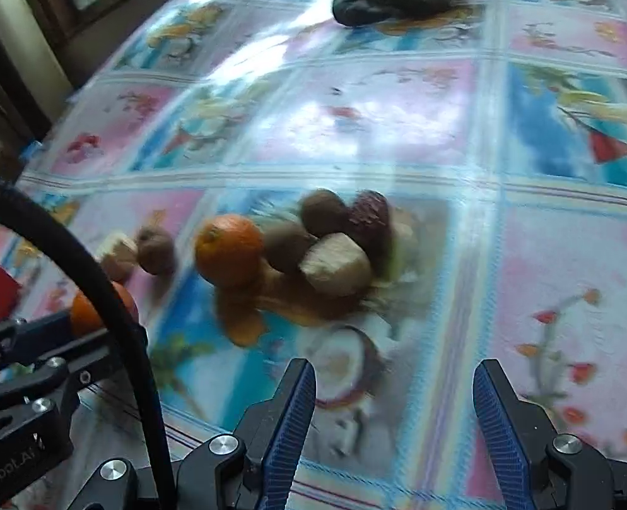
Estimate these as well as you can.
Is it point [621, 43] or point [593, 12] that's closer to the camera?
Point [621, 43] sits closer.

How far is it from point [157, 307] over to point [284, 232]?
Close to 8.4 cm.

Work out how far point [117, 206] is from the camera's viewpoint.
Somewhere near 27.2 cm.

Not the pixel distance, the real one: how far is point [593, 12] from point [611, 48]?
Straight line: 10.3 cm.

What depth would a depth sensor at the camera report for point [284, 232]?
I'd estimate 16.3 cm.

